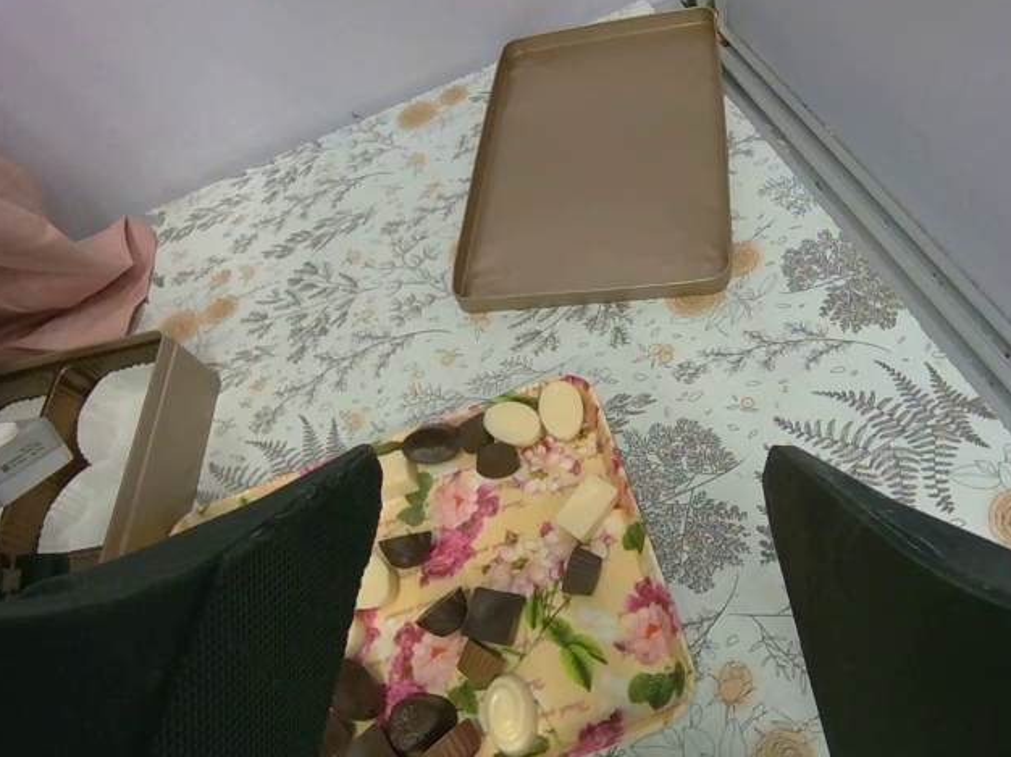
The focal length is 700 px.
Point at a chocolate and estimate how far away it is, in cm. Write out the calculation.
Location: (493, 607)
Edge pixels: (486, 642), (500, 590)
Size in the image = sqrt((500 - 486)^2 + (642 - 590)^2) = 54 px
Real size: about 2.7 cm
Depth = focal length * real size / size in the image = 700 * 2.7 / 54 = 35.0 cm
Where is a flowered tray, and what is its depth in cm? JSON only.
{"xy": [598, 656], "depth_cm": 36.6}
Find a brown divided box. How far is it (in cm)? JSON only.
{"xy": [60, 376], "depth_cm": 51.5}
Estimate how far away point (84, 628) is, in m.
0.060
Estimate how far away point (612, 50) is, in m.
0.644
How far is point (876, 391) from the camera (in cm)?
41.4
